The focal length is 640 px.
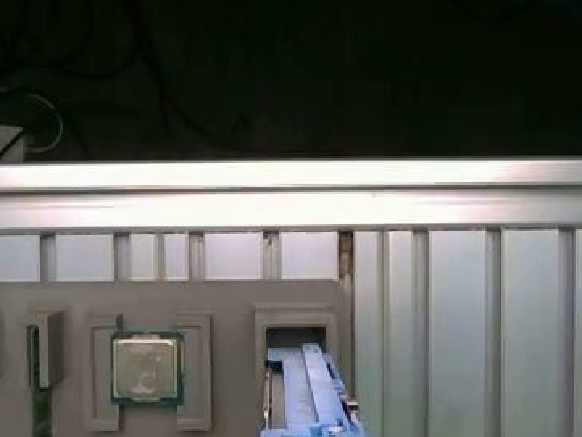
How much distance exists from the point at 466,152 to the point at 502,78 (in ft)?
0.50

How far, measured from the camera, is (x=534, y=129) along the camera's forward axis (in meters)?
1.20

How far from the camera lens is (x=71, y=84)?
1172 mm

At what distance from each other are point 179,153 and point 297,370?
0.99 meters

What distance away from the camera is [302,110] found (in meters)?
1.18

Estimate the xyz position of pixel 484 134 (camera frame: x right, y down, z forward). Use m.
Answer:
(0.360, -0.155, 1.199)

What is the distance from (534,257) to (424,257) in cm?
5.9

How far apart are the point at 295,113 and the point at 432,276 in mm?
872

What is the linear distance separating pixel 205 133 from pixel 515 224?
89.1 cm

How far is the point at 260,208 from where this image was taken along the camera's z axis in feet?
1.12

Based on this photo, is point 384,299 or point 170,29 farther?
point 170,29

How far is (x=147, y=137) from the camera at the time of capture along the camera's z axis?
117.4cm

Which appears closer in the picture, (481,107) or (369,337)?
(369,337)

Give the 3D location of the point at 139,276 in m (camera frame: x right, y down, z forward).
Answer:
(-0.081, 0.031, 0.338)

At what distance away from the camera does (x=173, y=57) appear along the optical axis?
3.864ft

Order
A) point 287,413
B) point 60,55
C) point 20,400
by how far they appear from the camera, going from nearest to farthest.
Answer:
point 287,413
point 20,400
point 60,55

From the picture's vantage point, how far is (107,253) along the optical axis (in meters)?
0.34

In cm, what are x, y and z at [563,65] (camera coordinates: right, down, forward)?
(50.8, -28.5, 120.5)

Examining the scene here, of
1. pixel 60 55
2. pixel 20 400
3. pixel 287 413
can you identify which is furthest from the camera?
pixel 60 55

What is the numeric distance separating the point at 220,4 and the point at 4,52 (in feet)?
1.33

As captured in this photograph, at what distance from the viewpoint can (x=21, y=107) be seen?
3.834 feet

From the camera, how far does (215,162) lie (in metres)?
0.34

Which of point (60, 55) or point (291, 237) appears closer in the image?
point (291, 237)
